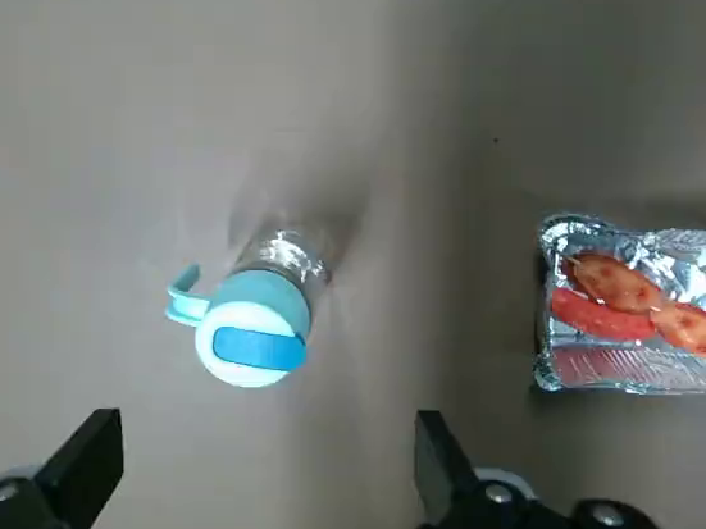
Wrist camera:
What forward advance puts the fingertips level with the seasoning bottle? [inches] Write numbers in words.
five inches

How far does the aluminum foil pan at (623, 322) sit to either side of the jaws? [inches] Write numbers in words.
right by twelve inches

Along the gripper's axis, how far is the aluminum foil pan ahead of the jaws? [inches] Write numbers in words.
twelve inches

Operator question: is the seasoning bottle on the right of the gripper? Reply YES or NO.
NO

